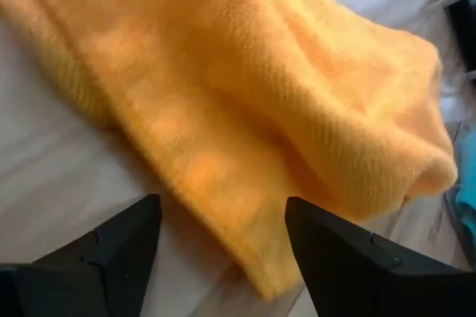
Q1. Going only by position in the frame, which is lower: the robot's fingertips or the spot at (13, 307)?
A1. The spot at (13, 307) is lower in the frame.

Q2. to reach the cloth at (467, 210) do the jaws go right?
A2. yes

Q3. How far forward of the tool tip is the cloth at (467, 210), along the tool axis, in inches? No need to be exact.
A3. Still 5 in.

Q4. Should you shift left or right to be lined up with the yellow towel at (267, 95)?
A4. Right, as far as I can tell.

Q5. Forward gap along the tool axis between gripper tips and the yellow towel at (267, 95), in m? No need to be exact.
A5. Close to 0.02 m.

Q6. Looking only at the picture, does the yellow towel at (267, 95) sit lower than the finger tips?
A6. No.

